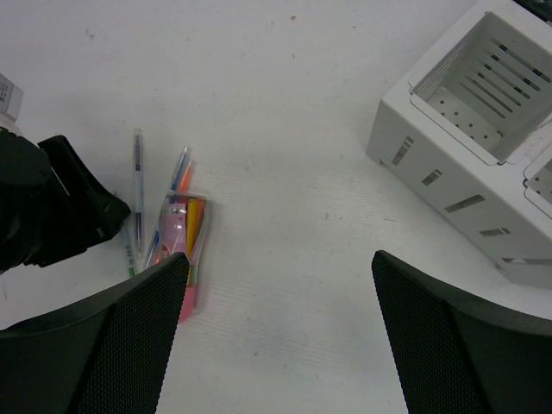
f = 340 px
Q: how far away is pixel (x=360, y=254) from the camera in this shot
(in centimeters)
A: About 34.4 cm.
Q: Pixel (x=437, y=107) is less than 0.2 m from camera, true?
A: No.
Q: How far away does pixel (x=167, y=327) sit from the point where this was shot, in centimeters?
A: About 12.4 cm.
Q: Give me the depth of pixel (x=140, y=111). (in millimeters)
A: About 406 mm.
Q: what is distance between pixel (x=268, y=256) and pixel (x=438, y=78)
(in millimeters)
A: About 227 mm.
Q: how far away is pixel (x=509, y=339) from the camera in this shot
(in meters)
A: About 0.060 m.
